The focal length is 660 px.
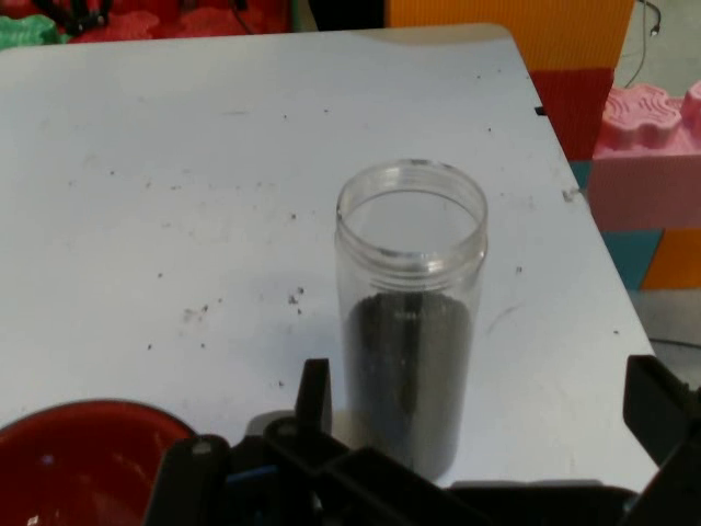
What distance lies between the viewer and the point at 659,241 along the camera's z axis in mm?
1129

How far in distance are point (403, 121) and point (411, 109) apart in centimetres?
2.1

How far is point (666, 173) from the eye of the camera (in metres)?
1.014

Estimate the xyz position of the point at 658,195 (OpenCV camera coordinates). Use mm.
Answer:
(483, -106, 1046)

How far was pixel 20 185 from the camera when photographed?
581 mm

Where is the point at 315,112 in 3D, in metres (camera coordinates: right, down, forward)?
(-0.033, -0.148, 0.646)

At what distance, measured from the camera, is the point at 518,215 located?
0.526 metres

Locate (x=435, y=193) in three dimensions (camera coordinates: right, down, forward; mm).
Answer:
(37, -30, 285)

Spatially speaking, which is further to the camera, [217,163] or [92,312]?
[217,163]

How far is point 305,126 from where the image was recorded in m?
0.629

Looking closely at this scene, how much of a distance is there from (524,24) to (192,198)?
48.8 cm

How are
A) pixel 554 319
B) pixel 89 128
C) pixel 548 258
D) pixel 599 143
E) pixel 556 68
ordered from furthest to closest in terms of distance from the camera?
pixel 599 143 > pixel 556 68 > pixel 89 128 > pixel 548 258 > pixel 554 319

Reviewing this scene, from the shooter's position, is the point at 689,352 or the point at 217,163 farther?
the point at 689,352

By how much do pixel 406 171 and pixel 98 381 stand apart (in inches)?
10.47

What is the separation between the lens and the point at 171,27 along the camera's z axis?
923mm

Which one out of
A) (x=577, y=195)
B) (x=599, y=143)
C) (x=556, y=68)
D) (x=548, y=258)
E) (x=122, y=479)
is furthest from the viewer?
(x=599, y=143)

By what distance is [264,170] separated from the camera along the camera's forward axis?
0.584m

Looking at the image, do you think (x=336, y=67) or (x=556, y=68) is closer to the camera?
(x=336, y=67)

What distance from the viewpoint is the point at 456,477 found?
0.375 meters

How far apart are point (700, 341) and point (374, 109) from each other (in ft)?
2.705

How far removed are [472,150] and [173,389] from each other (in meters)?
0.331

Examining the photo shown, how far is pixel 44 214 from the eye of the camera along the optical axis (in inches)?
21.77

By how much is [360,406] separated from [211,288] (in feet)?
0.624
